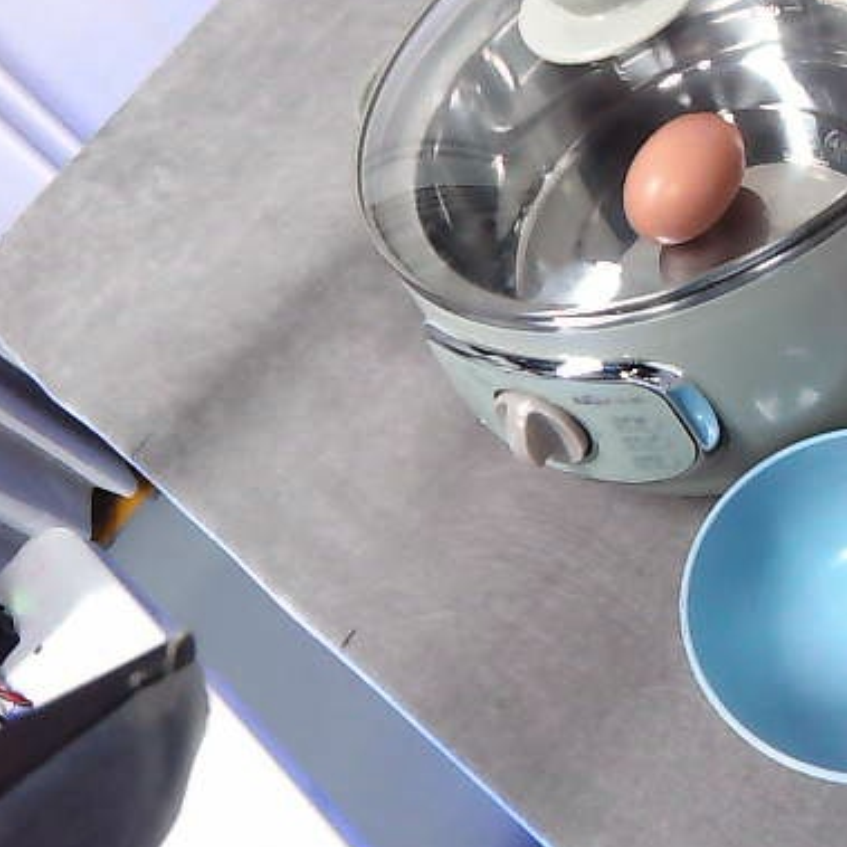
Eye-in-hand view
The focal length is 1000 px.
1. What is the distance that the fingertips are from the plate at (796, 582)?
257 mm.
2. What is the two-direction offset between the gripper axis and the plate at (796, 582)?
94 mm to the right / 103 mm down.
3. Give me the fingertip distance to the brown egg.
298 mm.
